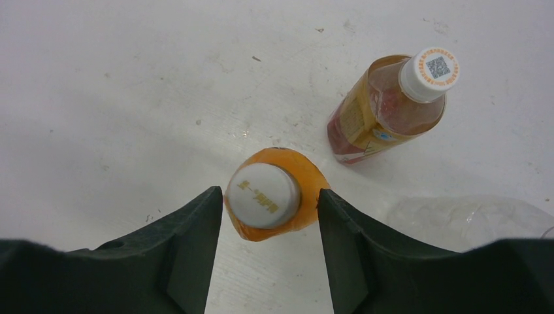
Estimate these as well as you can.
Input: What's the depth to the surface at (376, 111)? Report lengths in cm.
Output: 20.9 cm
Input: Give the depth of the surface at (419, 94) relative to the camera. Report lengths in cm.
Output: 17.8 cm
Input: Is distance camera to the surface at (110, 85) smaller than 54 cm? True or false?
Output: true
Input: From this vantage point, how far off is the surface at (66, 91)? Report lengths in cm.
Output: 35.9 cm
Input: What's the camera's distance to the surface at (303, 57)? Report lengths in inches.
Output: 14.4 in
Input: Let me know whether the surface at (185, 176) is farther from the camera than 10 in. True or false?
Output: true
